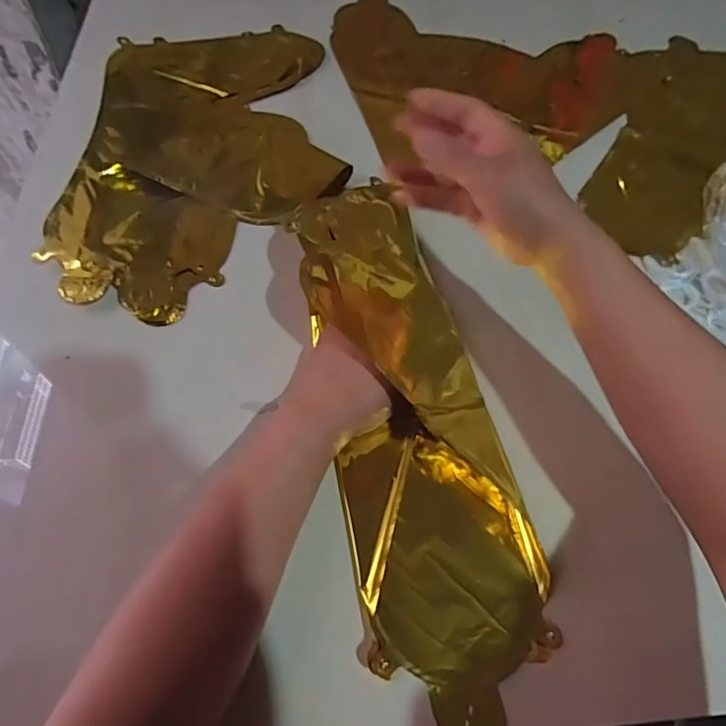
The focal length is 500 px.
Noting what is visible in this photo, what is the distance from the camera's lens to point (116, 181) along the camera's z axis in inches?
20.42

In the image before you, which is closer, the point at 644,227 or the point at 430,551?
the point at 430,551

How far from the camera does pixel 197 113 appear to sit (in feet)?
1.932

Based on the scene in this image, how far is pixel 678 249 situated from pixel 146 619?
571mm

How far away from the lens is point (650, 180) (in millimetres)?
557

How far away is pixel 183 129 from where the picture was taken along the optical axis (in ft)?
1.883

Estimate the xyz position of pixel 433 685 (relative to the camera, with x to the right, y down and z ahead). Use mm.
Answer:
(43, 198, 309)

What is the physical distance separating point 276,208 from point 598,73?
50.6 cm

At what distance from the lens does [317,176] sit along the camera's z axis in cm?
52.0

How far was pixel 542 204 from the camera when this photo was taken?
32.7cm

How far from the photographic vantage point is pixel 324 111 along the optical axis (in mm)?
604

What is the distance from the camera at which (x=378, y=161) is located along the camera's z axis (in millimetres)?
549

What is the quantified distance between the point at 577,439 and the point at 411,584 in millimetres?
173

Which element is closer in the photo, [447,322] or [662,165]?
[447,322]

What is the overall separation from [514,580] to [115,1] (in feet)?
2.796

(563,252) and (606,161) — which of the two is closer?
(563,252)

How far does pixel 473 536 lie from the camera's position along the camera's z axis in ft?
1.162

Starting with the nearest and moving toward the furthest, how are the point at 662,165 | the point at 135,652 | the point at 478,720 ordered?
1. the point at 135,652
2. the point at 478,720
3. the point at 662,165

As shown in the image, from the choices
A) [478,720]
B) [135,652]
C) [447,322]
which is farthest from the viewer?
[447,322]

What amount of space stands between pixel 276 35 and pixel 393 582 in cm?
69.5

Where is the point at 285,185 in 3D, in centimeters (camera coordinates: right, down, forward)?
(-8.0, -18.2, 51.7)

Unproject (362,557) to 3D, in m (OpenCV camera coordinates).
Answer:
(0.000, 0.133, 0.343)

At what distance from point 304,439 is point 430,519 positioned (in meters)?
0.107
